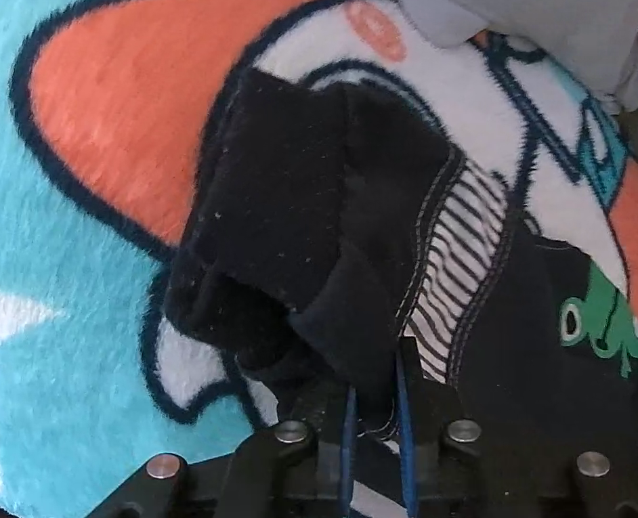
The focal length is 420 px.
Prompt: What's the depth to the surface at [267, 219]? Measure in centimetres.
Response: approx. 11.3 centimeters

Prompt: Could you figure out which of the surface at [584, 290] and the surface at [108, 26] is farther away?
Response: the surface at [584, 290]

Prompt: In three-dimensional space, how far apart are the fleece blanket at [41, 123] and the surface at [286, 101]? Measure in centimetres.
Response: approx. 9.2 centimeters

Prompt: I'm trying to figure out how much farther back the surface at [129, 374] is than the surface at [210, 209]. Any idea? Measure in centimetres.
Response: approx. 2.9 centimeters

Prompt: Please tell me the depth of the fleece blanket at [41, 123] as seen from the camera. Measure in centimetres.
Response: approx. 12.1 centimeters

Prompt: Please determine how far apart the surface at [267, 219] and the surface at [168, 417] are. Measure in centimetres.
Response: approx. 8.9 centimeters

